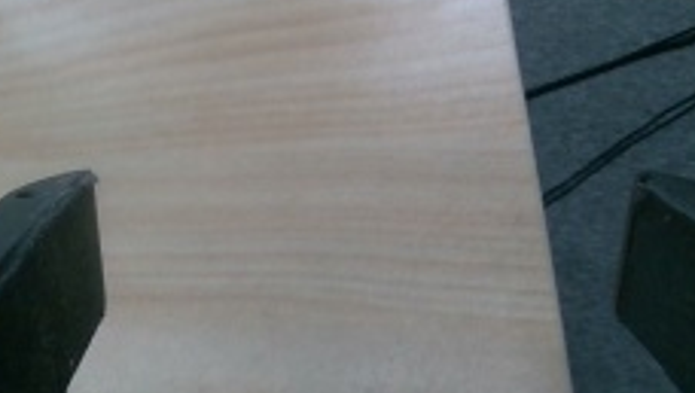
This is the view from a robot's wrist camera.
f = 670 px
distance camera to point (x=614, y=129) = 102.0 cm
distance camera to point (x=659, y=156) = 97.8 cm
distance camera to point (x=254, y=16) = 18.5 cm
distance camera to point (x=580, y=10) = 118.0 cm
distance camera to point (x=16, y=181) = 15.9 cm
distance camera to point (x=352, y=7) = 18.1 cm
